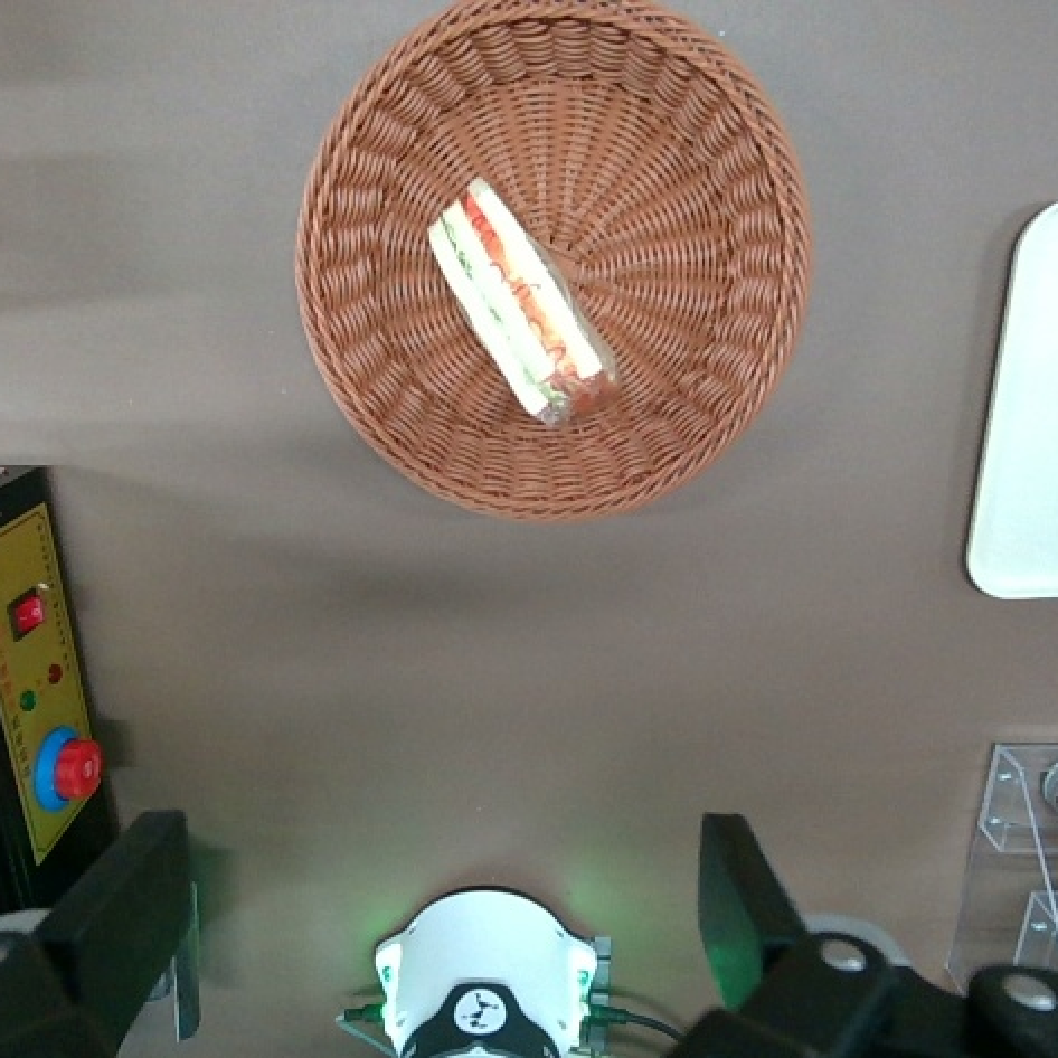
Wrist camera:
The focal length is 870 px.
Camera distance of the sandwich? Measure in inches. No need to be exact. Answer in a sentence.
The camera is 18 in from the sandwich.
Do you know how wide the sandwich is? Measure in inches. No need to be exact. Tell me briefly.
Maybe 2 in.
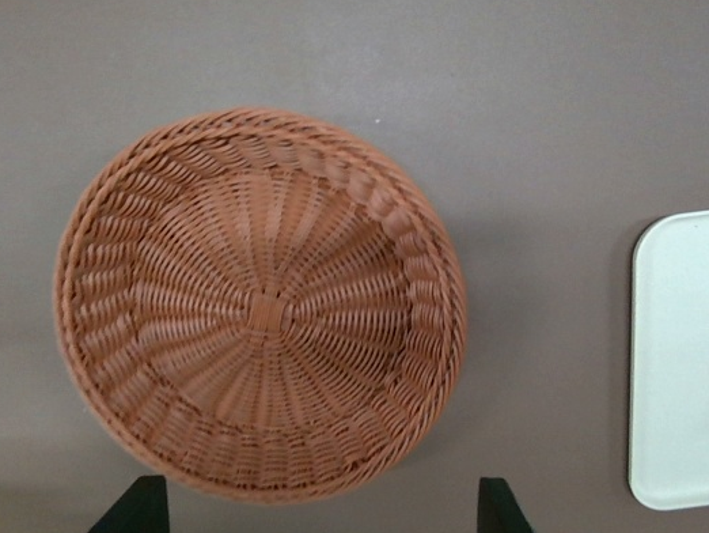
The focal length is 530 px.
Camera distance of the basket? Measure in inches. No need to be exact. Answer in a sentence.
The camera is 17 in from the basket.
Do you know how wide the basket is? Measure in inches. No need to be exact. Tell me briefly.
Maybe 11 in.
